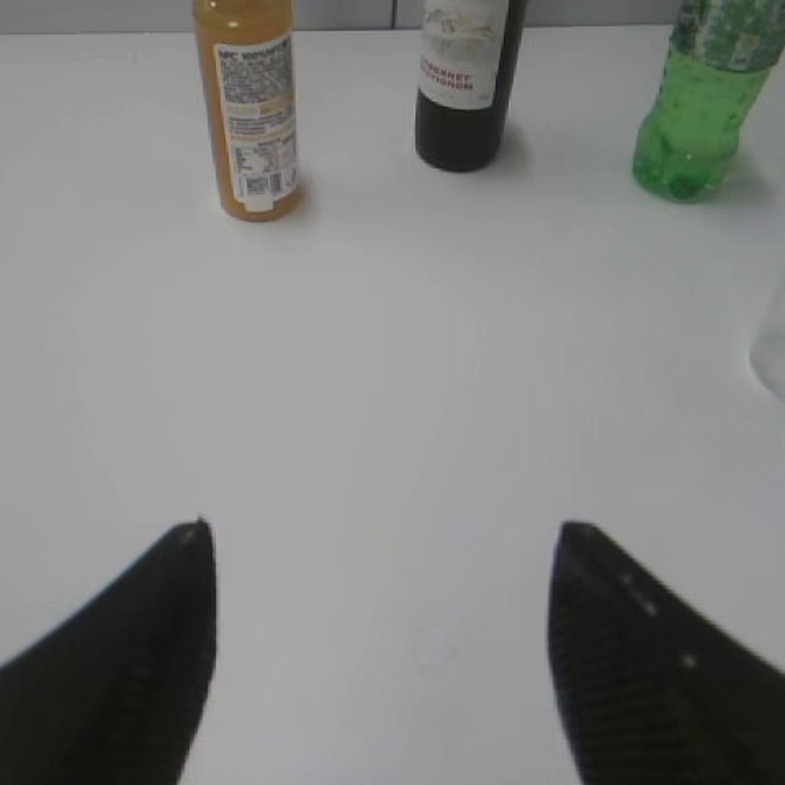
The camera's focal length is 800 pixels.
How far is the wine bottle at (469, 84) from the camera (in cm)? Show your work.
True span ≈ 5.7 cm
Endpoints: (420, 81), (511, 87)
Span in the image = √((511 − 420)² + (87 − 81)²) = 91 px
Depth = focal length × true span ÷ span in the image = 800 × 5.7 ÷ 91 = 50.1 cm
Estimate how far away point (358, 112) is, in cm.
58.8
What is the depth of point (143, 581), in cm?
9.7
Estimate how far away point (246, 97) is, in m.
0.437
